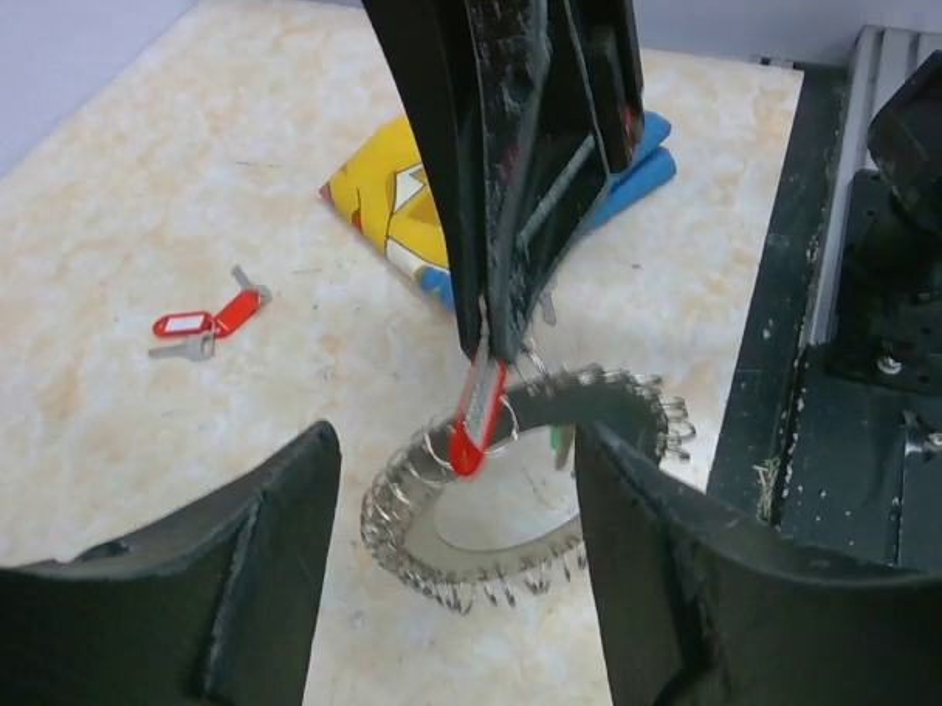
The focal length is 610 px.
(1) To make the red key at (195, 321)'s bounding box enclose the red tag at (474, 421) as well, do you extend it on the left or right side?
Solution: right
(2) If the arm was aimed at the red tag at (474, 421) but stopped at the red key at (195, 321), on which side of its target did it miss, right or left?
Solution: left
